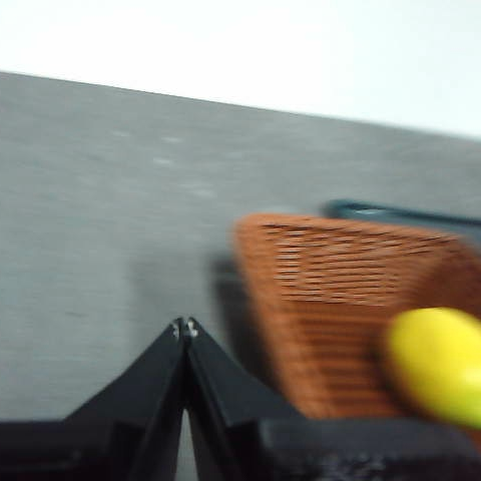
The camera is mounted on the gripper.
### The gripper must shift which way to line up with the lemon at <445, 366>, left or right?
right

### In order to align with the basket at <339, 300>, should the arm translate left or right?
right

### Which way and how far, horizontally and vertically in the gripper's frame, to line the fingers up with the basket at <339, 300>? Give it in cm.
right 11.5, down 8.8

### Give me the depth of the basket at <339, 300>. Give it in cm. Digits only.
33.9

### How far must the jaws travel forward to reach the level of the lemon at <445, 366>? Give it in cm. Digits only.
8.7

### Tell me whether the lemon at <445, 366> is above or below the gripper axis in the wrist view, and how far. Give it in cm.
down 7.4

